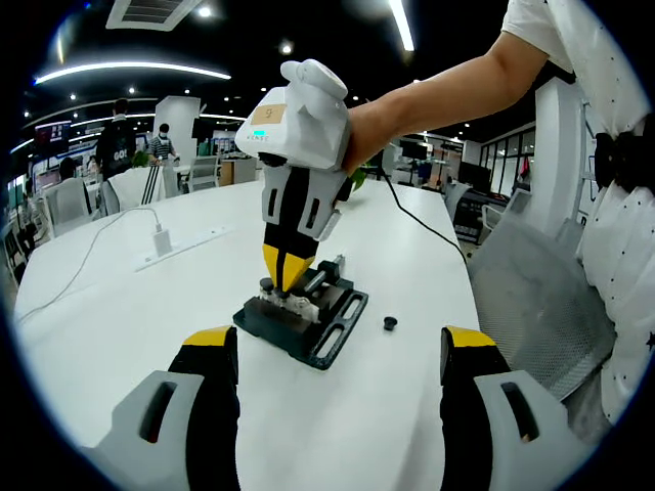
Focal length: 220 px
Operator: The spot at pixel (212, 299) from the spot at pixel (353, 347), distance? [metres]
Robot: about 0.210 metres
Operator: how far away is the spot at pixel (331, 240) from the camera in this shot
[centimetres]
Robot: about 52.2 centimetres
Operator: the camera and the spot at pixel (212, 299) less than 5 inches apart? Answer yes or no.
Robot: no
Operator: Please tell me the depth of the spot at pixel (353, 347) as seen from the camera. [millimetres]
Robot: about 231 millimetres
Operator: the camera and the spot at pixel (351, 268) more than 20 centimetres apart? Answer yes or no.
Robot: yes
